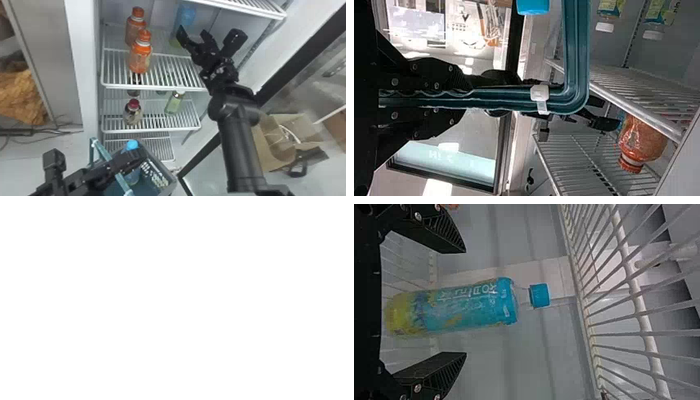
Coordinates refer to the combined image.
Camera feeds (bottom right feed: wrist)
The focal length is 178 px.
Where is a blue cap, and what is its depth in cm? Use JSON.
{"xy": [540, 295], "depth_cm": 22.8}
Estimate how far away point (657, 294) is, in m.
0.34
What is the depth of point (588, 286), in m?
0.32
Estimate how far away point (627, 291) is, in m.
0.35
